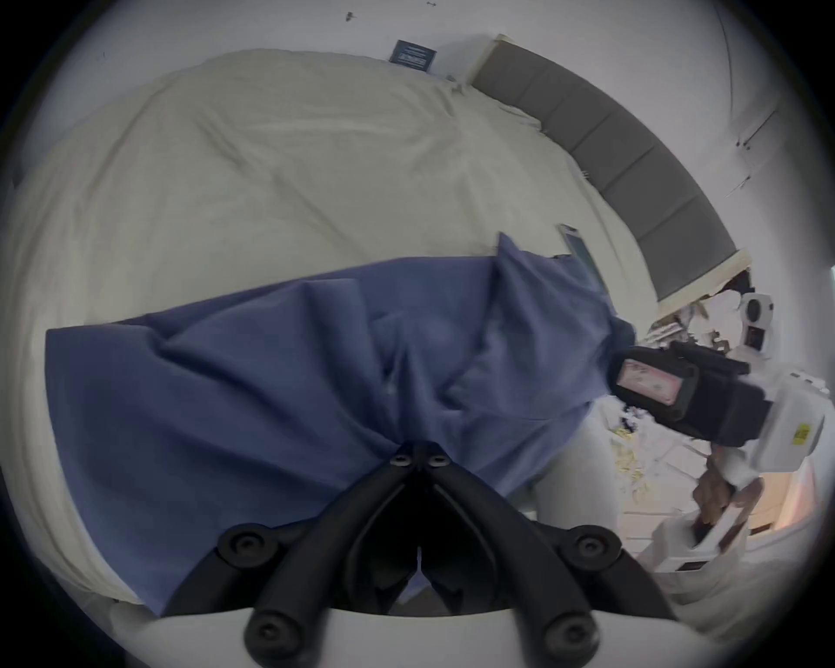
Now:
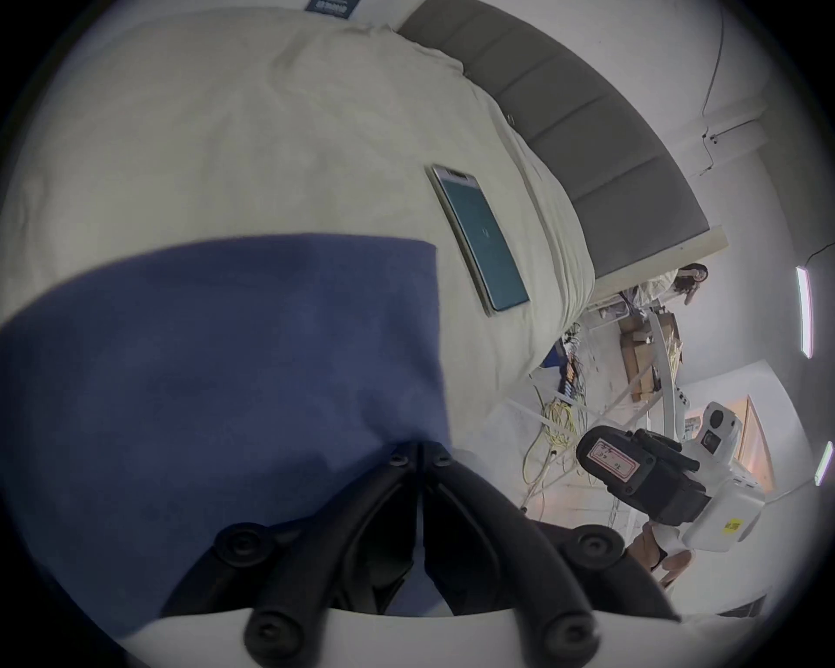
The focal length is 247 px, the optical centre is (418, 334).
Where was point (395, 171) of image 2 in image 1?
[546, 229]
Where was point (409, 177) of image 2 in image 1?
[552, 233]
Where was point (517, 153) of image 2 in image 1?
[595, 204]
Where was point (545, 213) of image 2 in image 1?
[619, 252]
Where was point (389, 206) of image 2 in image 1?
[551, 252]
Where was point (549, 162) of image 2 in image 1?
[617, 209]
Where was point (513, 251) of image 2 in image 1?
[606, 281]
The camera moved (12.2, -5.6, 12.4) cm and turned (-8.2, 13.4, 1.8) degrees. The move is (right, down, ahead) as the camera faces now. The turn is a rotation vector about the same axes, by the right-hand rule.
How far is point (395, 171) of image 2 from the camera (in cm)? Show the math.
In image 1: (546, 229)
Lens distortion: too large to triangulate
Estimated depth ~ 18.4 cm
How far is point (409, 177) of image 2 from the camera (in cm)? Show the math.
In image 1: (552, 233)
Lens distortion: too large to triangulate
Estimated depth ~ 19.2 cm
